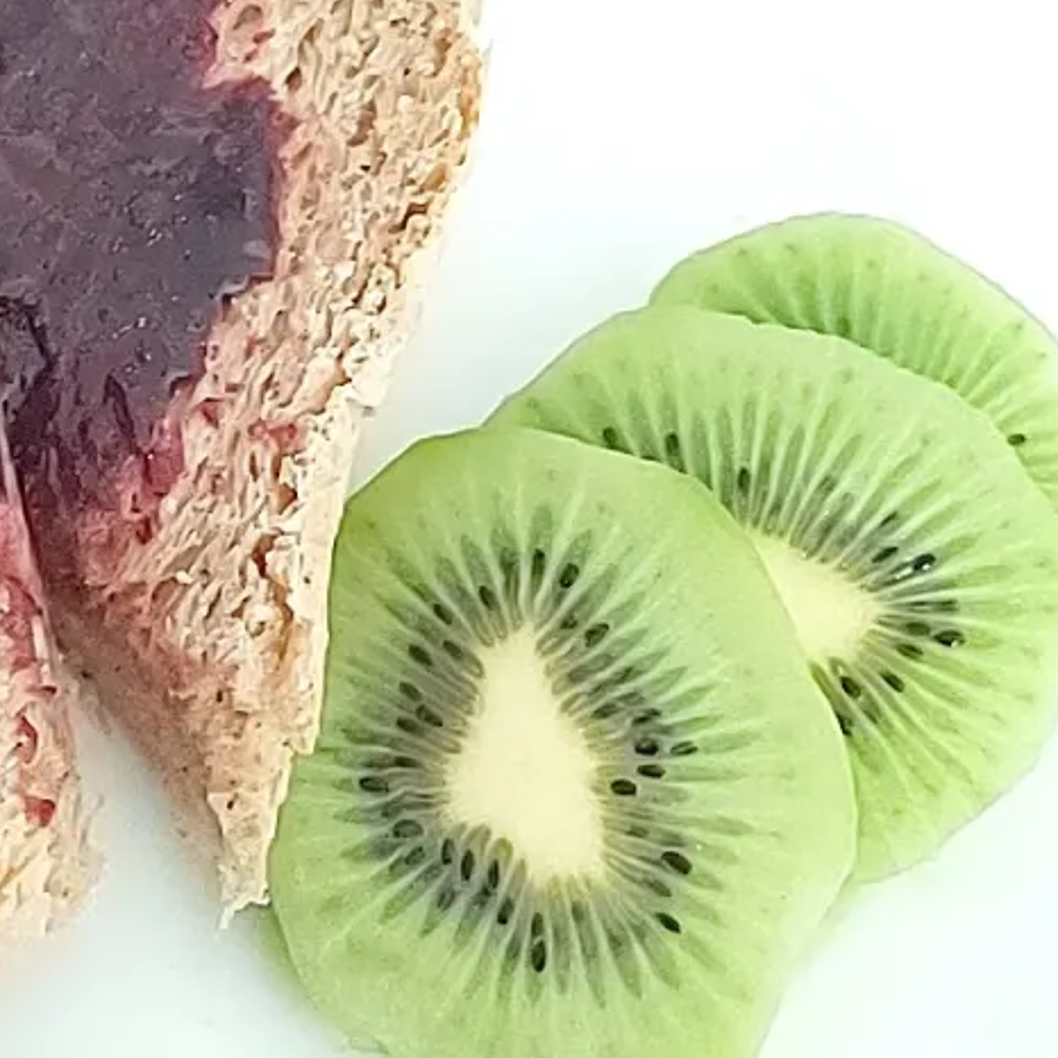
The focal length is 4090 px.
### does the kiwi slice @ (555, 782) sit further than 200 mm away from the lens
[A] No
[B] Yes
B

### Calculate the distance from the white kiwi core @ (530, 766) to the toasted bread @ (162, 605).
[A] 47 mm
[B] 75 mm
[C] 29 mm
C

### For this image, determine the depth of the toasted bread @ (162, 605).
[A] 440 mm
[B] 208 mm
[C] 302 mm
[D] 640 mm
C

### Length of the straight line joining pixel (616, 834) and pixel (620, 505)?
[A] 24 mm
[B] 86 mm
[C] 45 mm
A

